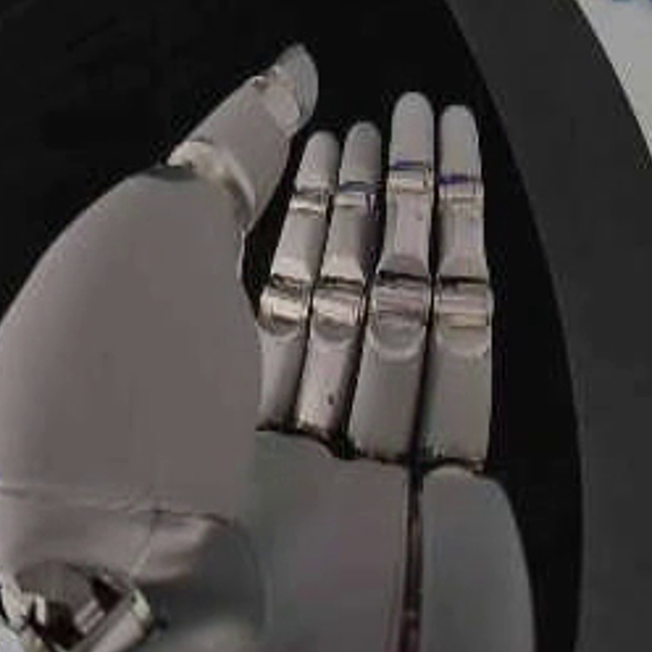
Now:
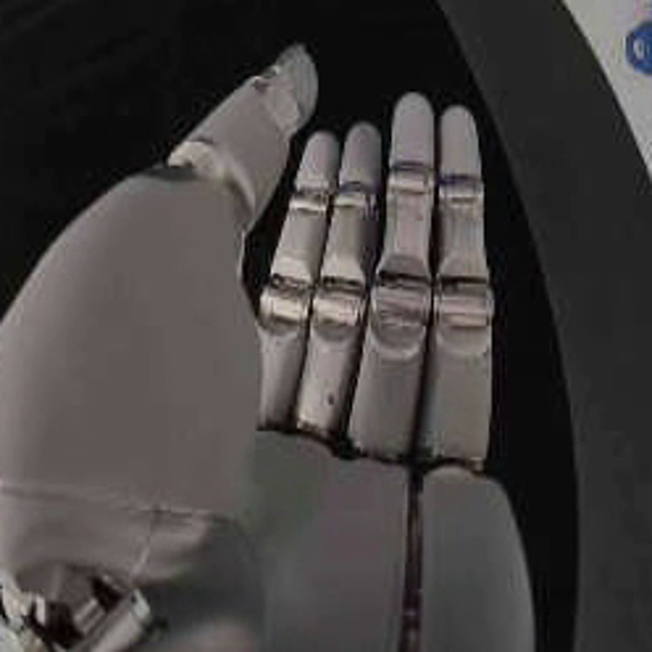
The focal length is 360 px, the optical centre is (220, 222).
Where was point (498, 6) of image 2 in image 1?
out of view
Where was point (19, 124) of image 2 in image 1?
[15, 109]
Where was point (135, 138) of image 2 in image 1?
[131, 113]
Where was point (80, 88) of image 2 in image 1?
[74, 68]
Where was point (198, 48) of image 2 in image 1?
[190, 22]
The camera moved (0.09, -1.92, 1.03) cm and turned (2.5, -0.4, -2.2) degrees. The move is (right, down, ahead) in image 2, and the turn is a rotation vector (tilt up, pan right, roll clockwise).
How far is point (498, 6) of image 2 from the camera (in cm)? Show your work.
Match in image 1: out of view, so can't triangulate
Depth by eye ≈ 24.7 cm
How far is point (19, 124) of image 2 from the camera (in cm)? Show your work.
Match in image 1: (15, 109)
Lens distortion: too large to triangulate
Depth by eye ≈ 89.8 cm
